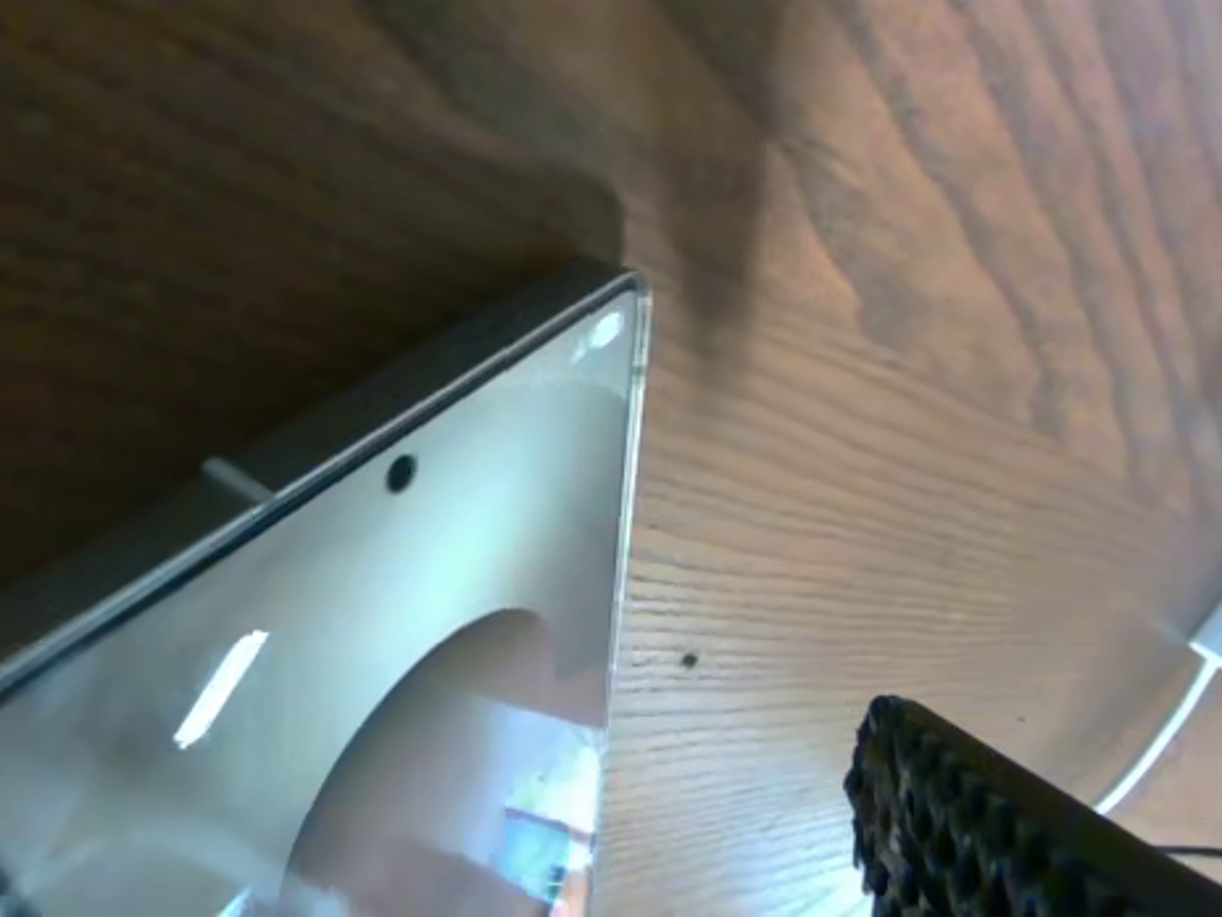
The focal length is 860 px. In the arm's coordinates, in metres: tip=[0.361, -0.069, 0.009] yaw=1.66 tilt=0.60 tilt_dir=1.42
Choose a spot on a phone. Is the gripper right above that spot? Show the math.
Phone: pixel (325, 681)
Going straight down, the gripper lands at: (460, 690)
Gap right in the image ≈ -0.017 m
Gap up in the image ≈ 0.017 m
Image right, in the arm's axes = (cos(yaw), sin(yaw)) = (cos(1.66), sin(1.66)) = (-0.089, 0.996)
Image up, in the arm's axes = (-sin(yaw), cos(yaw)) = (-0.996, -0.089)
Move = gap right · image right + gap up · image up = -0.017 · (-0.089, 0.996) + 0.017 · (-0.996, -0.089) = (-0.015, -0.018) m
New position = tip + move = (0.361, -0.069) + (-0.015, -0.018) = (0.346, -0.087) m
Length of the move = √((-0.015)² + (-0.018)²) = 0.023 m
Lined up (within 0.02 m)? 0.023 ≥ 0.02, so no
